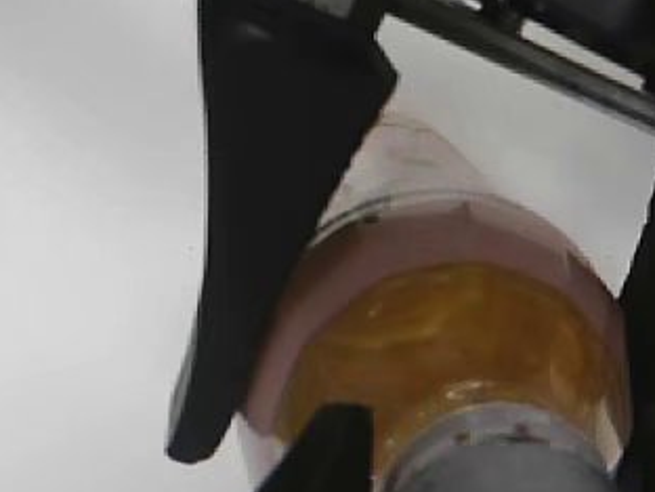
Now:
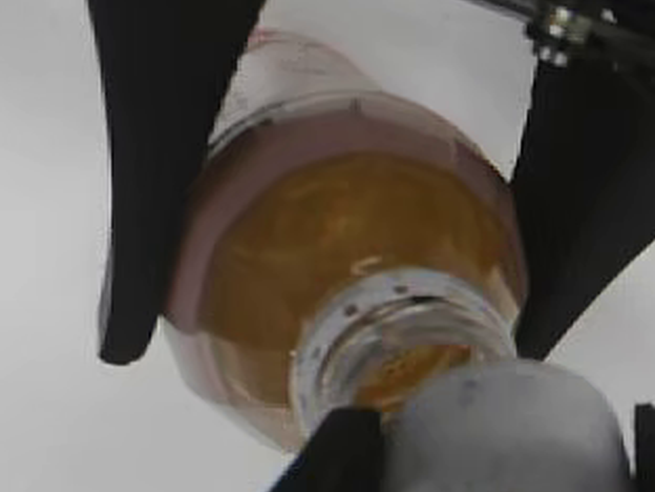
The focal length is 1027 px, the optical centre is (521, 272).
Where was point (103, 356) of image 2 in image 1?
[170, 452]
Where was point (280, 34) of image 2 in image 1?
[390, 116]
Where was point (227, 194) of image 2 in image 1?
[321, 293]
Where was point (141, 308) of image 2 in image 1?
[216, 407]
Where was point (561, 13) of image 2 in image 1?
out of view
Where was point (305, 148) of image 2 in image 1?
[408, 251]
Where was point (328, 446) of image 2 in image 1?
on the gripper
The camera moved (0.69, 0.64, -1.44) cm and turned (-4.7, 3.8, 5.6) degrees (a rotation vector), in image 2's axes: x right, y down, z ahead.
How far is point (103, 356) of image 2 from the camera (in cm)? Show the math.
Match in image 1: (170, 452)
Lens distortion: small
Without the rotation = (170, 452) rotated by (4.7, -3.8, -5.6) degrees = (113, 407)
Parallax in y = 407 - 356 = 51 px
Pixels from centre = 407 - 272 = 135 px
Depth = (focal length × move down - pixels from centre × move ahead) / parallax = (1027 × 0.64 - 135 × (-1.44)) / 51 = (657.28 - (-194.4)) / 51 = 851.68 / 51 = 16.7 cm
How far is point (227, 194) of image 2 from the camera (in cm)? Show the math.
Match in image 1: (321, 293)
Lens distortion: small
Without the rotation = (321, 293) rotated by (4.7, -3.8, -5.6) degrees = (248, 232)
Parallax in y = 232 - 194 = 38 px
Pixels from centre = 232 - 272 = -40 px
Depth = (focal length × move down - pixels from centre × move ahead) / parallax = (1027 × 0.64 - (-40) × (-1.44)) / 38 = (657.28 - 57.6) / 38 = 599.68 / 38 = 15.8 cm
